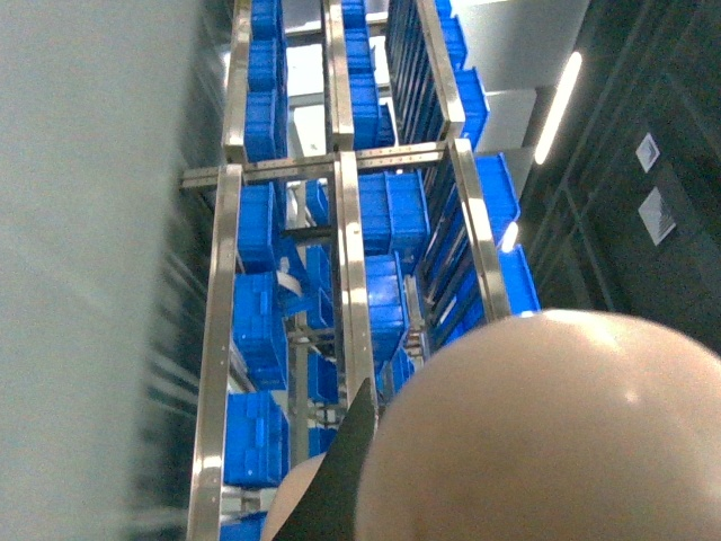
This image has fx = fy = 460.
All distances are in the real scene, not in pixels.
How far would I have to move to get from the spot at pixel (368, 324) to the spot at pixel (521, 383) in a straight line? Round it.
About 168 centimeters, straight-line.
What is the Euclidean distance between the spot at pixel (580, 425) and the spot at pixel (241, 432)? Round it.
That's roughly 175 centimeters.
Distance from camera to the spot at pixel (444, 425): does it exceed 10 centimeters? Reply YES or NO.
NO
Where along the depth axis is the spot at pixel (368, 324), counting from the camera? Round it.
Roughly 174 centimeters.
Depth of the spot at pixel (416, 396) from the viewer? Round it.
Somewhere near 8 centimeters.
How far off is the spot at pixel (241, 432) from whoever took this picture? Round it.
The depth is 165 centimeters.
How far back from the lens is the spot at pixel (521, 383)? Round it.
Somewhere near 7 centimeters.
